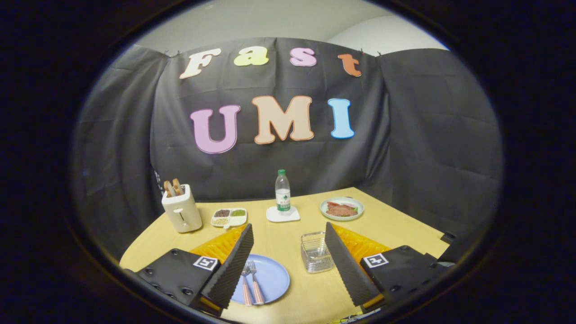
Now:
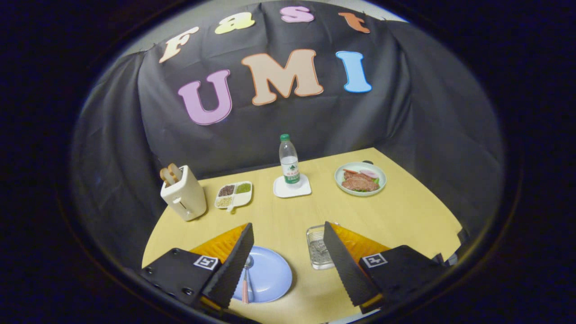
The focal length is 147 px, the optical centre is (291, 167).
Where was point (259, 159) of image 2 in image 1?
[252, 192]
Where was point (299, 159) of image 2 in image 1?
[291, 192]
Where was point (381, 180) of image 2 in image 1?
[360, 208]
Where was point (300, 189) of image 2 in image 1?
[290, 216]
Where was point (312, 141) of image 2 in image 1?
[300, 179]
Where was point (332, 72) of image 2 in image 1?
[323, 119]
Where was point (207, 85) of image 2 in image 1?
[218, 116]
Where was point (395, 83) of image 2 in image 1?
[375, 128]
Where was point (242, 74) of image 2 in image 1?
[250, 112]
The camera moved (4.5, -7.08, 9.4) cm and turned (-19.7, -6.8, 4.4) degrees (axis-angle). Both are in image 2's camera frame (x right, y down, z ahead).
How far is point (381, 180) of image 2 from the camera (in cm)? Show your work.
Match in image 1: (360, 208)
Lens distortion: too large to triangulate
Depth ≈ 47.6 cm
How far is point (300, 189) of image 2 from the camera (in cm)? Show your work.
Match in image 1: (290, 216)
Lens distortion: too large to triangulate
Depth ≈ 54.0 cm
